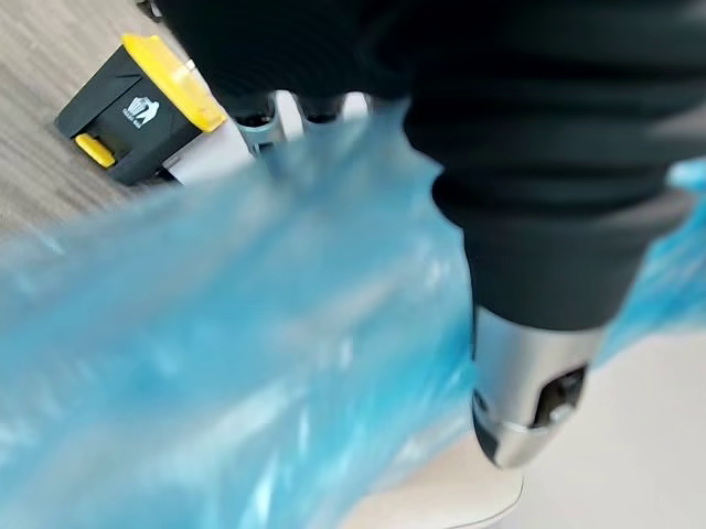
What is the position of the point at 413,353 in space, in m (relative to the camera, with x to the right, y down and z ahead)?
(0.018, 0.028, 0.118)

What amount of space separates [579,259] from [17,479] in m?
0.174

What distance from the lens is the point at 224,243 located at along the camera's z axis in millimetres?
117

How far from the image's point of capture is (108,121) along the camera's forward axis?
39.58 inches

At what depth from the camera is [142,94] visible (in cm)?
94.4

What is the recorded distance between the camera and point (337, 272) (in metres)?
0.118

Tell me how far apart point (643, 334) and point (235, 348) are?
0.191 metres

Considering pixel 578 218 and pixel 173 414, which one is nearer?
pixel 578 218

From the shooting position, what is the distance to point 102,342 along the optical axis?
12.1 cm

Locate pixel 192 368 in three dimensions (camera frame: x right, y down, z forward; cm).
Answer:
(-6.1, 3.3, 11.9)

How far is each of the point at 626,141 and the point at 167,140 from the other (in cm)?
123.6

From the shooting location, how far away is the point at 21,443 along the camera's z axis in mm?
111

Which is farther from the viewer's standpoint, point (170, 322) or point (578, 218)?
point (170, 322)

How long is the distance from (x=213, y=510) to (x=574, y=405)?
0.375ft

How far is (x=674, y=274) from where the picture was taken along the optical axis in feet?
0.443

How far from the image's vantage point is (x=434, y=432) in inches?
5.14

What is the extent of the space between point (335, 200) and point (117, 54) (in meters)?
1.149

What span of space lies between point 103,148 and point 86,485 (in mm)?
1285

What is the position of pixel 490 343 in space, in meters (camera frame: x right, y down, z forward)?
(0.026, 0.014, 0.069)

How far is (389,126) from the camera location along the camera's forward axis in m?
0.114

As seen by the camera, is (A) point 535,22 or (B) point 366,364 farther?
(B) point 366,364
